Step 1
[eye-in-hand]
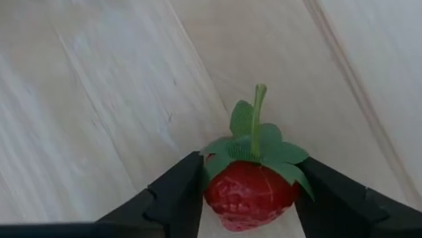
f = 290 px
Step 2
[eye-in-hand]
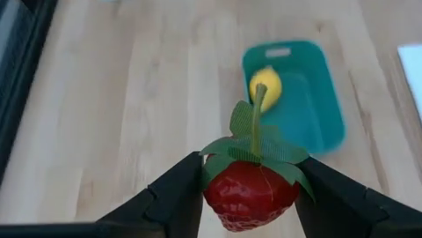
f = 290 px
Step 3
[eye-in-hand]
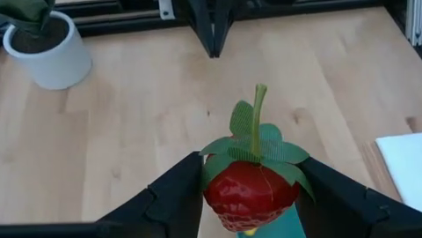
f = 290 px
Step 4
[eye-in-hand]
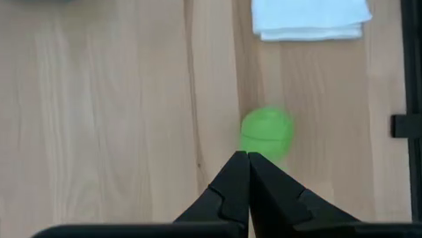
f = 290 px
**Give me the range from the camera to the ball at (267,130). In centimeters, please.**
around 24.3 cm

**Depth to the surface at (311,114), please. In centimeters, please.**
around 28.4 cm

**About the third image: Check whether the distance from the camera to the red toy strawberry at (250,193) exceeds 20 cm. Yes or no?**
no

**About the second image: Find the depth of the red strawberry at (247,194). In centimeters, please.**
around 8.1 cm

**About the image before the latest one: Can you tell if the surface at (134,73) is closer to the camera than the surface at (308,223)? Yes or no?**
no

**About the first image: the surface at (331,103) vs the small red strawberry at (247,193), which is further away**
the surface at (331,103)

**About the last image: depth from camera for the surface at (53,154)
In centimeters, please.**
around 27.0 cm

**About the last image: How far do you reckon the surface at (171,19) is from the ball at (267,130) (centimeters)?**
around 13.9 cm

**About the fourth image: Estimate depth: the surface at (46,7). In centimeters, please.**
around 26.7 cm

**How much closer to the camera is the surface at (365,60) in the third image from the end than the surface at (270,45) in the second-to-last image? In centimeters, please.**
9.2 cm

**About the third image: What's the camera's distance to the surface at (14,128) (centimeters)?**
around 41.4 cm

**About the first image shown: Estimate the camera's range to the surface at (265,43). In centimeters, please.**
around 10.6 cm

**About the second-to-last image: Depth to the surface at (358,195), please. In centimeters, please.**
around 6.9 cm

